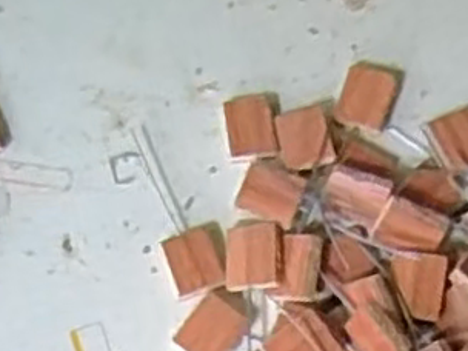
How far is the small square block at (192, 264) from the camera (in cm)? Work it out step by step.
Endpoints: (188, 228), (210, 289)
Physical size ≈ 2.4 cm
Apparent size = √((210 − 188)² + (289 − 228)²) = 65 px
Focal length ≈ 1010 px
Depth = focal length × physical size ÷ apparent size = 1010 × 2.4 ÷ 65 = 37.3 cm
